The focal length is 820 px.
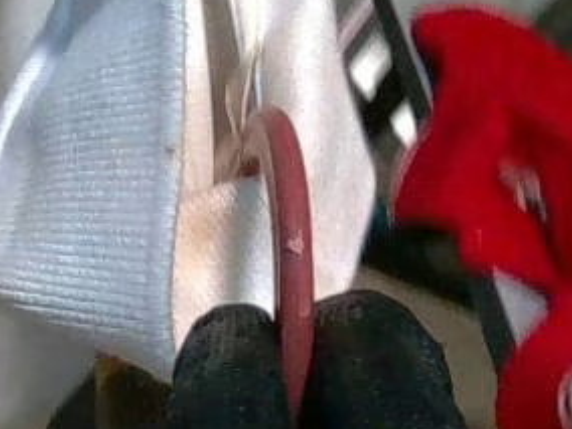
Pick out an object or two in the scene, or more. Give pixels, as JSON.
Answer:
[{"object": "red hanger", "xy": [284, 230]}]

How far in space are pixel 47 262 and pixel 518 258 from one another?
35.1cm

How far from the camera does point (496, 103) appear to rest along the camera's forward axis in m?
0.469

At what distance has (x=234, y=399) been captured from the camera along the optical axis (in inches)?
2.65

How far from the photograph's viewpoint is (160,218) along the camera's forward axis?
103mm

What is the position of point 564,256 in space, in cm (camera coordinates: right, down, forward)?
(14.7, 2.3, 44.0)

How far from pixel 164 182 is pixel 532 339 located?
0.293m

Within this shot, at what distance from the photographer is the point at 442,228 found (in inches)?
17.04

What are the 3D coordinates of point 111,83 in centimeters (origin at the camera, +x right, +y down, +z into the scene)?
(-2.6, -2.0, 12.2)

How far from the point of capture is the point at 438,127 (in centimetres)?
47.8

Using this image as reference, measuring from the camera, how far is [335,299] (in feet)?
0.289

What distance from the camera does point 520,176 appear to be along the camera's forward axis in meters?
0.483

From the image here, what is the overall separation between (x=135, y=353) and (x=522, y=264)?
0.357m

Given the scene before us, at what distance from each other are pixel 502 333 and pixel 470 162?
10.4 centimetres

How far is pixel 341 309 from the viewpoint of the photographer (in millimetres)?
85
